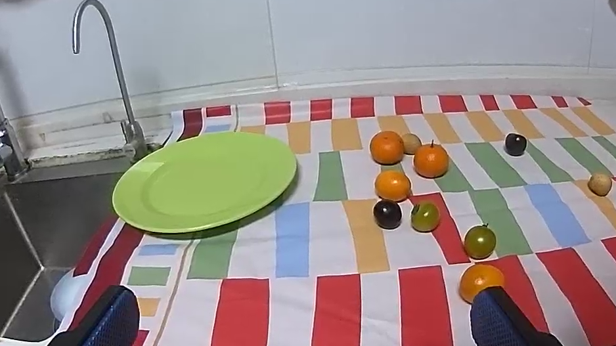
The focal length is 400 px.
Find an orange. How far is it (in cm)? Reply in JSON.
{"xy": [391, 186], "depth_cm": 40.0}
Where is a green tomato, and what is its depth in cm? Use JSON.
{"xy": [479, 242], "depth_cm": 31.6}
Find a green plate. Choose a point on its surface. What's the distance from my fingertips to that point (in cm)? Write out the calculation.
Where the fingertips would meet: pixel (303, 279), depth ≈ 13.1 cm
Green plate: pixel (201, 182), depth ≈ 46.8 cm
Ahead = object depth − fingertip depth = 46.8 − 13.1 = 33.7 cm
Right of the fingertips ≈ -12.1 cm
Down from the fingertips ≈ -2.5 cm
Distance = √(ahead² + right² + down²) = √(33.7² + (-12.1)² + (-2.5)²) = 35.9 cm
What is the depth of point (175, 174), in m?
0.494
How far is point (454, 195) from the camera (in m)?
0.407
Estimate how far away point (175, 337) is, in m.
0.279
